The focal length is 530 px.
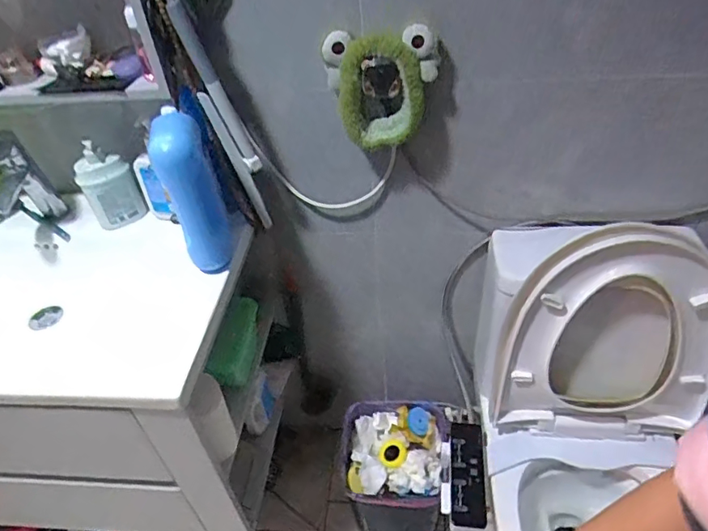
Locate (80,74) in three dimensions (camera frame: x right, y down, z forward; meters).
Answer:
(-0.406, -0.283, 0.787)

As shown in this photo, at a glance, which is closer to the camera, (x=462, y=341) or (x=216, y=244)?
(x=216, y=244)

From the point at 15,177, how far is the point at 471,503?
0.95 meters

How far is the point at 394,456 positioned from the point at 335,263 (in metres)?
0.46

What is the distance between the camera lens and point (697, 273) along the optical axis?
0.76 meters

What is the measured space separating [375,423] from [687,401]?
63.4 cm

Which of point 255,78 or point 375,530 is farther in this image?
point 375,530

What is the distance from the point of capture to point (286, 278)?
1.15 meters

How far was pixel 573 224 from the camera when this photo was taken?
0.94 meters

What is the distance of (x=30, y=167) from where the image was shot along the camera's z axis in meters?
0.91

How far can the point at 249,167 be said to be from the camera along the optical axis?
2.848 feet

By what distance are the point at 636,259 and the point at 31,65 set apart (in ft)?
3.14

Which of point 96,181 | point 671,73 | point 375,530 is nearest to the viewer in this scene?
point 671,73

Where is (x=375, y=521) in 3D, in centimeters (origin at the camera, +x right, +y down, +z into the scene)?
(5.2, 60.3, 124.6)

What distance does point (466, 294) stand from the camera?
1092mm

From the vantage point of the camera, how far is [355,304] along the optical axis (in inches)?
47.82

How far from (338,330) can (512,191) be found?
0.51 metres

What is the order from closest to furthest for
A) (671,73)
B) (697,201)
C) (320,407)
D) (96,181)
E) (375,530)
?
(671,73)
(96,181)
(697,201)
(375,530)
(320,407)

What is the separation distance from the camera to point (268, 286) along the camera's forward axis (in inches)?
45.99

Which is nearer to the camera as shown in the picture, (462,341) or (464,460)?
(464,460)

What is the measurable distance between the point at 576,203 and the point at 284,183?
596mm

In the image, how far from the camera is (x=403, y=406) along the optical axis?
1.25m

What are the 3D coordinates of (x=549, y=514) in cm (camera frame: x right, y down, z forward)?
(40.4, 51.6, 109.6)
